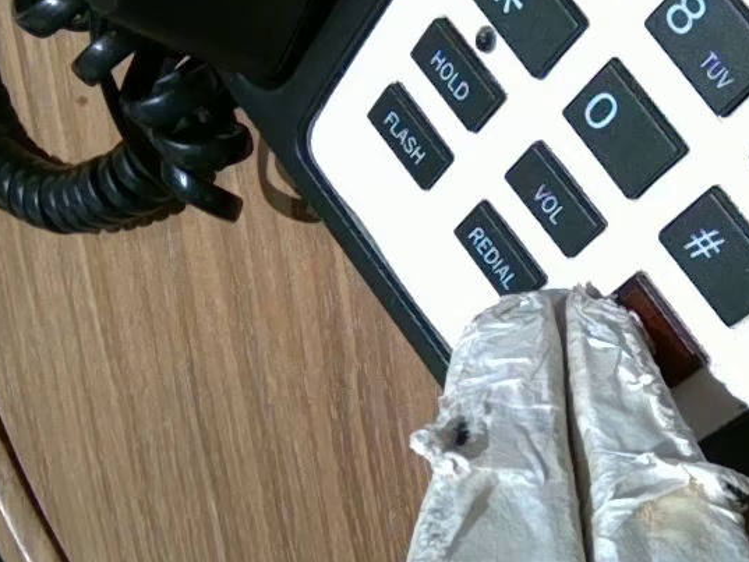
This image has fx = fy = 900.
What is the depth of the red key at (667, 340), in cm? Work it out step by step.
Actual size ≈ 1.5 cm
Edge pixels: (628, 280), (691, 377)
Size in pixels = sqrt((691 - 628)^2 + (377 - 280)^2) = 116 px
Distance from the camera = focal length * actual size / size in pixels = 900 * 1.5 / 116 = 11.6 cm
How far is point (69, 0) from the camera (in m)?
0.14
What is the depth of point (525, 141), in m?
0.12
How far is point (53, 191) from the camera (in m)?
0.21
